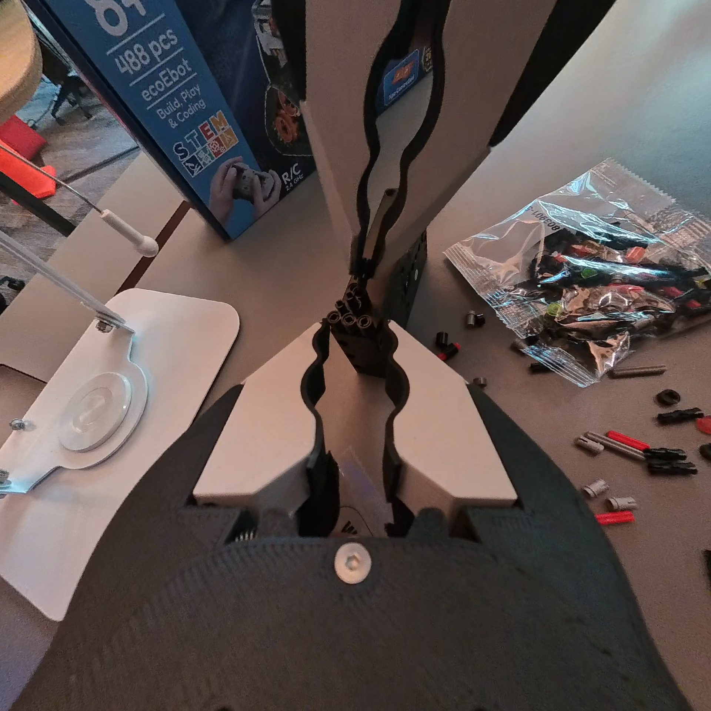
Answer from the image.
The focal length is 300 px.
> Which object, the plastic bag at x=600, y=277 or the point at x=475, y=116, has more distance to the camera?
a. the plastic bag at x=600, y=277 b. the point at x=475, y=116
a. the plastic bag at x=600, y=277
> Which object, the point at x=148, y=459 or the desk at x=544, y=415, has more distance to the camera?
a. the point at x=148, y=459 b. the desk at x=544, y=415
a. the point at x=148, y=459
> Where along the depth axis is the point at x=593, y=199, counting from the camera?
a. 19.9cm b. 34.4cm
a. 19.9cm
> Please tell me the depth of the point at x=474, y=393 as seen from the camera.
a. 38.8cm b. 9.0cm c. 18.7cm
b. 9.0cm
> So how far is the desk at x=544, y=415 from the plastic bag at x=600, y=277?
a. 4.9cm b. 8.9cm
b. 8.9cm
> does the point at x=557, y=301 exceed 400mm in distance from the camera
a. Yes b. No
b. No
